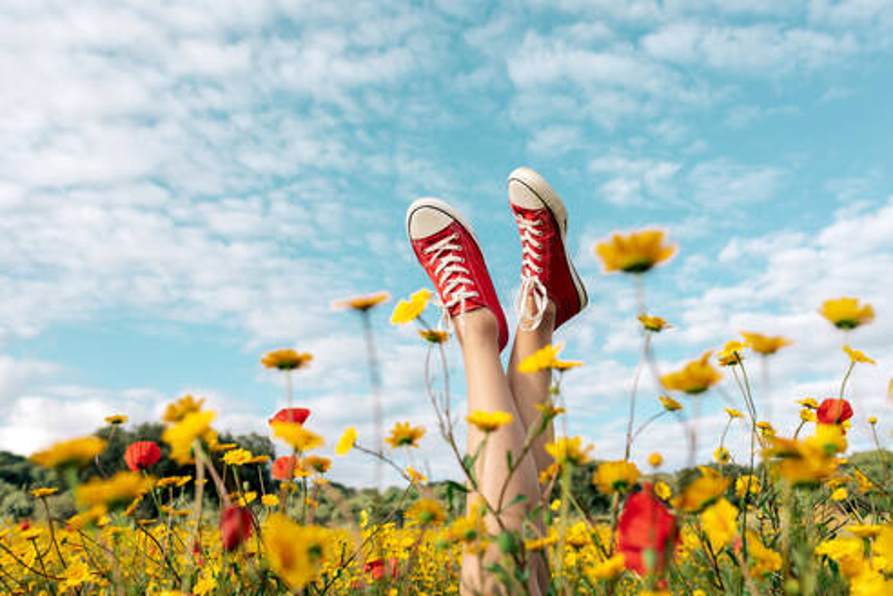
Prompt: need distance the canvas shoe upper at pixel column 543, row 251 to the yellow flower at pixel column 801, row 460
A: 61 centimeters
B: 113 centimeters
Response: A

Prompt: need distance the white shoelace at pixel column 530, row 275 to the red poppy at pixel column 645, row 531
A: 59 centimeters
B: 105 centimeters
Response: A

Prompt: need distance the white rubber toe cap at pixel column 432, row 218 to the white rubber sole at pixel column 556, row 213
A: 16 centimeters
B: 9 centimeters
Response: A

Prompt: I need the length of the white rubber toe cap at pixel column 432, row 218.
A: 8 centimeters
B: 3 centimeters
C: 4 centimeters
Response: A

